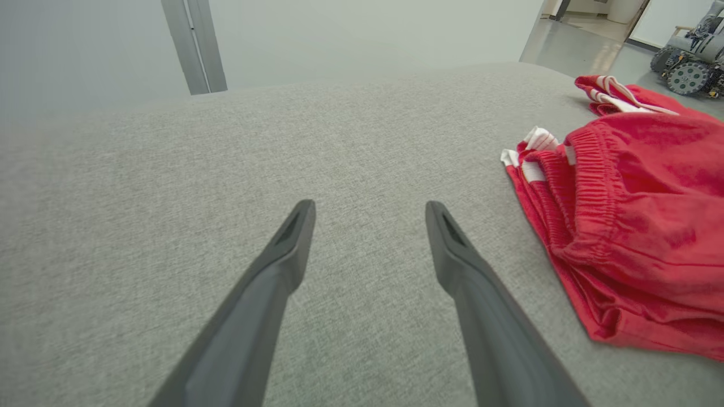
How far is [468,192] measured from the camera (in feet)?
0.662

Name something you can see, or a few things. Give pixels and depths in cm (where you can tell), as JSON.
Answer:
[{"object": "plain pale wall", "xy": [367, 28], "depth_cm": 62.9}, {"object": "wheeled grey machine", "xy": [687, 70]}]

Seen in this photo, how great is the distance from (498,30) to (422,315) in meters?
0.931

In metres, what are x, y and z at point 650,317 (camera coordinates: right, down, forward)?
(0.153, 0.067, 0.138)

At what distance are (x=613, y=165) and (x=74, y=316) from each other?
29.2 centimetres

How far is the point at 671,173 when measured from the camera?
0.541 ft

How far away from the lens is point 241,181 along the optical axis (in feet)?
0.616

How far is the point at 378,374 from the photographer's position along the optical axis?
0.116 metres

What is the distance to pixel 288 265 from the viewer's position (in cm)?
7.7

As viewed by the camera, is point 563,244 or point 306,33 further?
point 306,33

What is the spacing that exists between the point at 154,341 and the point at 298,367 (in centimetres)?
6.3

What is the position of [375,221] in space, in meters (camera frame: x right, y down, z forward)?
(0.008, 0.018, 0.173)

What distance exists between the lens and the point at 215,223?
161 mm

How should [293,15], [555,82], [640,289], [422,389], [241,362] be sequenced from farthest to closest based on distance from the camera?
[293,15] > [555,82] > [640,289] > [422,389] > [241,362]

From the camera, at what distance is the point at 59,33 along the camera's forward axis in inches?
16.09

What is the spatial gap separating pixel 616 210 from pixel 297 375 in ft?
0.588

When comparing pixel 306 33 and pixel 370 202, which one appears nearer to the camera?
pixel 370 202

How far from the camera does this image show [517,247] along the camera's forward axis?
17.1 cm
